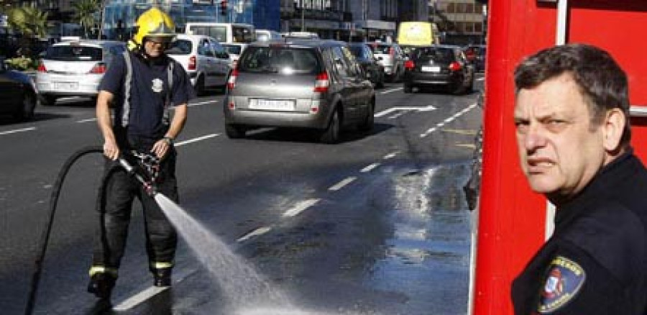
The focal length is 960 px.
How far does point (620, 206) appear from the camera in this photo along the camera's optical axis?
5.78 ft

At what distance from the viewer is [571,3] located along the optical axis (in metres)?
2.84

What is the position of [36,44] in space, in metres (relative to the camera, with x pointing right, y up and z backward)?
(-15.59, 6.11, -52.22)

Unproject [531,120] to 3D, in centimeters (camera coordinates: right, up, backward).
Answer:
(42, 7, -193)

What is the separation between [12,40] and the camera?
57.6 metres

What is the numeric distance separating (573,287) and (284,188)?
31.5 feet

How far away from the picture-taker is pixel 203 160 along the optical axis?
529 inches

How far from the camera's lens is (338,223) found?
9.10 metres

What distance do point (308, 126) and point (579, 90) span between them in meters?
14.1

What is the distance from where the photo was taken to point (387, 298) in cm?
641

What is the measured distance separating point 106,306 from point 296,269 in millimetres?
1628

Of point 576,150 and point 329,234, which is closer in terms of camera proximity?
point 576,150

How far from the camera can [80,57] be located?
76.2ft

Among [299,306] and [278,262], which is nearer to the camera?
[299,306]

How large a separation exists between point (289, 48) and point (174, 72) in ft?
32.5

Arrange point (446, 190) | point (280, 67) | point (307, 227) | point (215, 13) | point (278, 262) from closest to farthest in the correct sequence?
point (278, 262)
point (307, 227)
point (446, 190)
point (280, 67)
point (215, 13)

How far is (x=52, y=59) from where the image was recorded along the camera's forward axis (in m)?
23.2

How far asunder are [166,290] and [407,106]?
66.5 feet

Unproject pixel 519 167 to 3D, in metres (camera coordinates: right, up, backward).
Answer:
(0.60, -0.03, -2.93)

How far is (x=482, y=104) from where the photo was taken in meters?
3.47

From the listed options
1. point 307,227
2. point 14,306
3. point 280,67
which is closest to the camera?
point 14,306

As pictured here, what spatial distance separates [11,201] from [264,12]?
68.5 metres

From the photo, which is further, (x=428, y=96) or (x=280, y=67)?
(x=428, y=96)
